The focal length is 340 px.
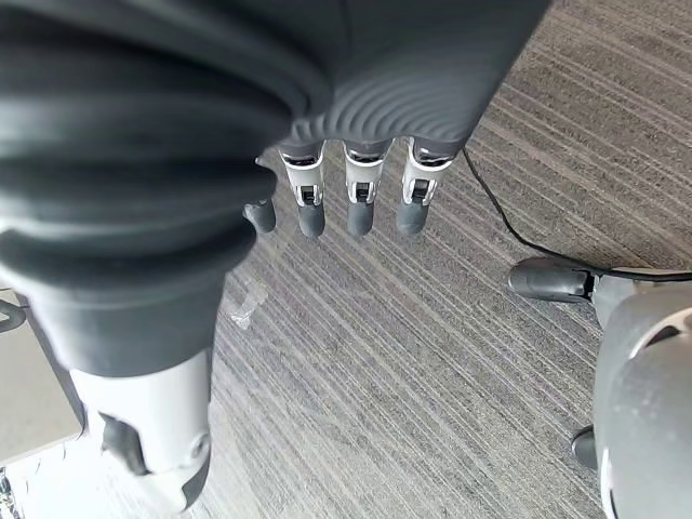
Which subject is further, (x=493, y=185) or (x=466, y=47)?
(x=493, y=185)

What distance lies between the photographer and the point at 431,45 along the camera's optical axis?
0.214 ft

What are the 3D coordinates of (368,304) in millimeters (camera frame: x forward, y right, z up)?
(713, 80, -58)

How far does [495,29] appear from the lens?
0.07 m

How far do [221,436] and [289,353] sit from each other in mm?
446

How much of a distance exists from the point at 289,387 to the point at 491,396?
480 mm

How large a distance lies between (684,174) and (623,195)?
0.07m

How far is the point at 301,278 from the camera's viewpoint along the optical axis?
31.80 inches

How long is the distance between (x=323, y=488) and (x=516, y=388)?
540 mm

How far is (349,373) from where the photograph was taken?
2.490ft

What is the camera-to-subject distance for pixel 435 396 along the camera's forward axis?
655mm

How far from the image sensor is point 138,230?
0.170 ft

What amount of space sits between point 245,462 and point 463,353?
0.75m

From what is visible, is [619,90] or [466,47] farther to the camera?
[619,90]

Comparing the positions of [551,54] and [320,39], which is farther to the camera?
[551,54]

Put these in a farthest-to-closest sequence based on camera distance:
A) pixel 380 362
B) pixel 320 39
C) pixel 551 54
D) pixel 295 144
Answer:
1. pixel 380 362
2. pixel 551 54
3. pixel 295 144
4. pixel 320 39

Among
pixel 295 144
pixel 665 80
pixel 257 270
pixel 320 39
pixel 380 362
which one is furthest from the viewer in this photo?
pixel 257 270

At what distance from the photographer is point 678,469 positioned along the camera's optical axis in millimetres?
121

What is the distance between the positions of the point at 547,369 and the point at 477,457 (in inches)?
8.33

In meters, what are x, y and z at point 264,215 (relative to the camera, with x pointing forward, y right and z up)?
(0.190, -0.037, 0.034)

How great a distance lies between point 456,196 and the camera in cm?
60.1

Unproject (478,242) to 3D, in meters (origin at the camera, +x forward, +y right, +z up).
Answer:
(0.588, 0.255, 0.058)

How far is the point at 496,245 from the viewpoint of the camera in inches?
22.58
